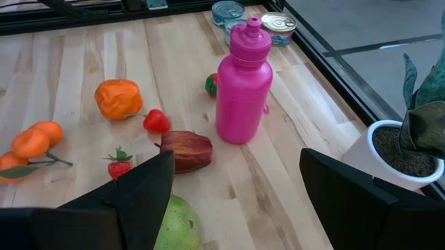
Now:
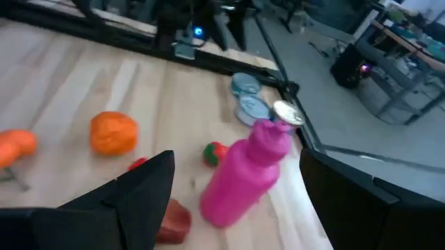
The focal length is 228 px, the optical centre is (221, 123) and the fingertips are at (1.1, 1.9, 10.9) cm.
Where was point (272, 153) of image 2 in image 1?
[255, 51]
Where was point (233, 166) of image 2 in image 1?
[229, 82]
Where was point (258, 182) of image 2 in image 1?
[255, 86]
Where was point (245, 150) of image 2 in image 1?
[232, 62]
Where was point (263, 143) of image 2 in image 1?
[243, 46]
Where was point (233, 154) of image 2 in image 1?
[224, 72]
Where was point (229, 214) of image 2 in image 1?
[244, 130]
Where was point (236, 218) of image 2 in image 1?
[253, 132]
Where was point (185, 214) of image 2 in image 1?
[206, 141]
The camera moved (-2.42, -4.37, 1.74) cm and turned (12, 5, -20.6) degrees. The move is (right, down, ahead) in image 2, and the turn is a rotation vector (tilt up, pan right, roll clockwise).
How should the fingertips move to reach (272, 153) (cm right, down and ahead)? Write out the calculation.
Same point in image 1: (255, 51)
Lens distortion: small
With the camera's turn undone = (255, 51) rotated by (-12, -5, 20.6) degrees = (248, 113)
Parallax in y = 113 - 153 = -40 px
Pixels from centre = 113 - 123 = -10 px
Depth = (focal length * move down - pixels from centre * move ahead) / parallax = (228 * (-4.37) - (-10) * 1.74) / (-40) = (-996.36 - (-17.4)) / (-40) = -978.96 / (-40) = 24.5 cm
Right of the camera = (x - centre x) * depth / focal length = (272 - 221) * 24.5 / 228 = 5.5 cm
Down from the camera = (y - centre y) * depth / focal length = (153 - 123) * 24.5 / 228 = 3.2 cm
From the fingertips = (right, down, depth) - fingertips = (5.5, 3.2, 24.5) - (1.1, 1.9, 10.9) = (4.4, 1.3, 13.6) cm
Between the fingers? no
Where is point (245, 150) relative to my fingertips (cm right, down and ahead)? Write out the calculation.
Same point in image 1: (232, 62)
Lens distortion: small
With the camera's turn undone = (232, 62) rotated by (-12, -5, 20.6) degrees = (224, 114)
Parallax in y = 114 - 150 = -36 px
Pixels from centre = 114 - 123 = -9 px
Depth = (focal length * move down - pixels from centre * move ahead) / parallax = (228 * (-4.37) - (-9) * 1.74) / (-36) = (-996.36 - (-15.66)) / (-36) = -980.7 / (-36) = 27.2 cm
Right of the camera = (x - centre x) * depth / focal length = (245 - 221) * 27.2 / 228 = 2.9 cm
Down from the camera = (y - centre y) * depth / focal length = (150 - 123) * 27.2 / 228 = 3.2 cm
From the fingertips = (right, down, depth) - fingertips = (2.9, 3.2, 27.2) - (1.1, 1.9, 10.9) = (1.8, 1.3, 16.3) cm
Between the fingers? no
